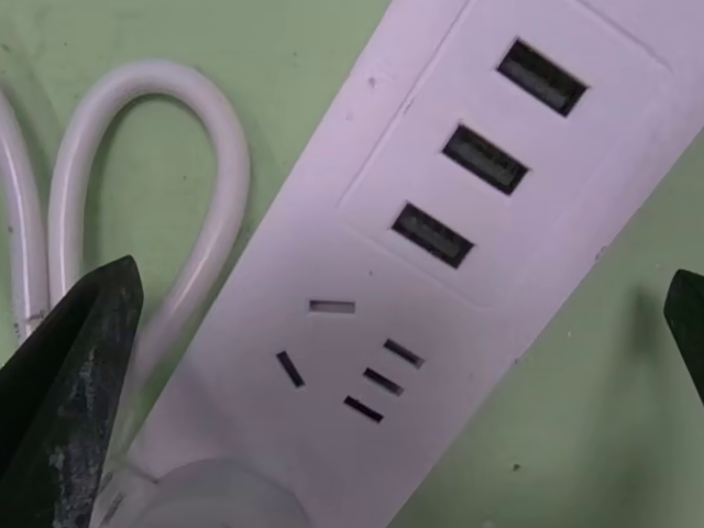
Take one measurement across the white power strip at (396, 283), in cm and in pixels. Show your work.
Real size ≈ 4.7 cm
Edge pixels: (281, 192), (506, 370)
Size in pixels = √((506 − 281)² + (370 − 192)²) = 287 px
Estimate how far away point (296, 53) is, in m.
0.135
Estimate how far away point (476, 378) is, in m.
0.120
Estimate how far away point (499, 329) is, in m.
0.116
